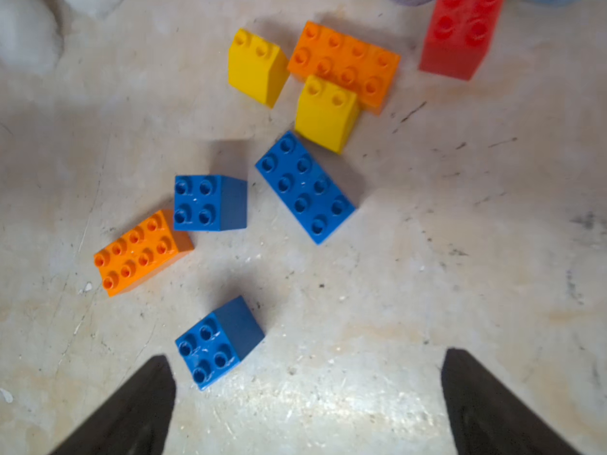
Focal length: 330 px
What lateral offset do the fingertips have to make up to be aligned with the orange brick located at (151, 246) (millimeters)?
Left 107mm.
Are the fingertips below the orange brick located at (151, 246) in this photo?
Yes.
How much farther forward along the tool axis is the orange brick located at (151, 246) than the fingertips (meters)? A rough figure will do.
0.12m.
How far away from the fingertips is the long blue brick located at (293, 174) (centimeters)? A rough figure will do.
13cm.
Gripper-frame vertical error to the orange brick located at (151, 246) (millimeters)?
Down 43mm.
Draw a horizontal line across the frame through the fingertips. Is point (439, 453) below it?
Yes.
